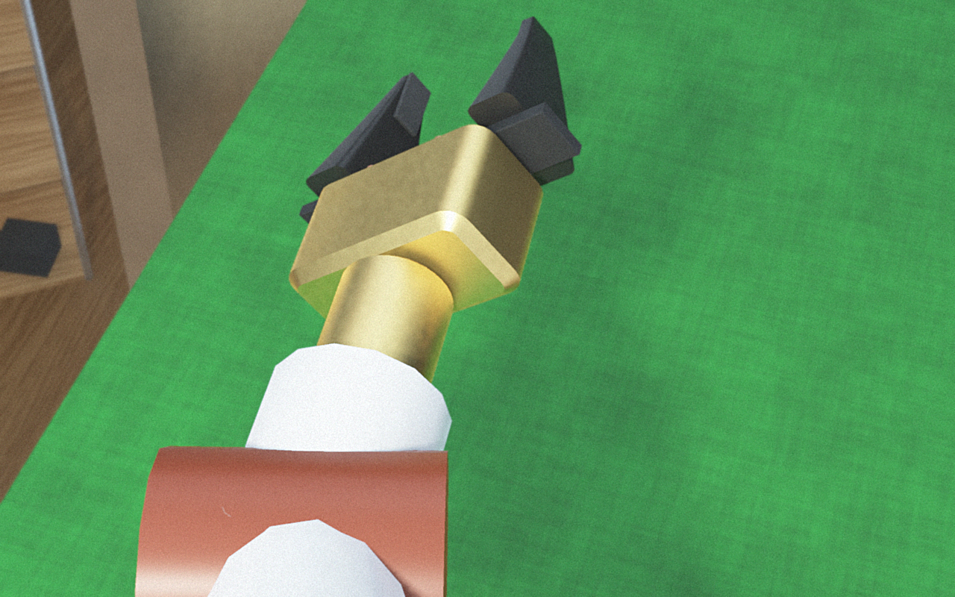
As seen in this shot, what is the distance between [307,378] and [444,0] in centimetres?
72.0

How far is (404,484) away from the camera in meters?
0.509

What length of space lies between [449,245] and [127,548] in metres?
0.399

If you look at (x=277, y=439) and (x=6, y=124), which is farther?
(x=6, y=124)

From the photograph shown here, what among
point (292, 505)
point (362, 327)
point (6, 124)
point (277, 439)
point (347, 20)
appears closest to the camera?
point (292, 505)

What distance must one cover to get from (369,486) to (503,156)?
6.16 inches

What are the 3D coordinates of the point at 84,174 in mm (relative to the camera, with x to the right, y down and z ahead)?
(-559, -176, 2420)

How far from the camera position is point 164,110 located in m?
1.734

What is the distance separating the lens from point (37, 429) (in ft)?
6.948

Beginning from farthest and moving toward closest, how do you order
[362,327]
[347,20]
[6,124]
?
[6,124] → [347,20] → [362,327]

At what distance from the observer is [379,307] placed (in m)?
0.581

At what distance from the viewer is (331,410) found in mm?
539

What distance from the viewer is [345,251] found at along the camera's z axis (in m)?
0.611

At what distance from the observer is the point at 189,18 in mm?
1740

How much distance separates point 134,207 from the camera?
1.831 metres

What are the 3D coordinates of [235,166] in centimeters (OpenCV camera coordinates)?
(-15.8, -8.6, 111.1)

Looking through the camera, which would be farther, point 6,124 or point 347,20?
point 6,124

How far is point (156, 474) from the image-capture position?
512mm

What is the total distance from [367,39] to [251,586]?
0.774 meters

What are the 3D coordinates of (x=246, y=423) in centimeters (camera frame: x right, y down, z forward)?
(-13.2, 7.1, 97.0)

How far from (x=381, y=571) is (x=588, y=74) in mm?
734

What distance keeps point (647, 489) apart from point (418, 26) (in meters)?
0.422
